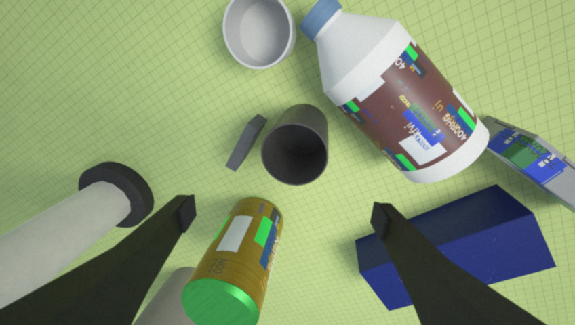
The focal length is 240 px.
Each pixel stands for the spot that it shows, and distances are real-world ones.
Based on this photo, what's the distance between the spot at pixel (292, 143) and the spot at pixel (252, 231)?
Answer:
around 4 in
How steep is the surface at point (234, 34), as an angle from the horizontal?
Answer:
around 88°
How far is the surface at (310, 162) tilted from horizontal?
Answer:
around 90°
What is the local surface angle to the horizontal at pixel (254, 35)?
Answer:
around 0°
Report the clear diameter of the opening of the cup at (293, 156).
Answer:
around 2 in
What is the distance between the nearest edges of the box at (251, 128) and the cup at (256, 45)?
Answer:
around 2 in
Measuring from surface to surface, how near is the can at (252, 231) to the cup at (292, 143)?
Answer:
around 3 in
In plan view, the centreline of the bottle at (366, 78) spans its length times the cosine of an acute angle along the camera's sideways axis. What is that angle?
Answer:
around 43°
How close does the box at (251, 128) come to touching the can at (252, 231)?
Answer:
around 2 in
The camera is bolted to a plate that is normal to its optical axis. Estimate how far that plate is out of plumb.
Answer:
around 64°
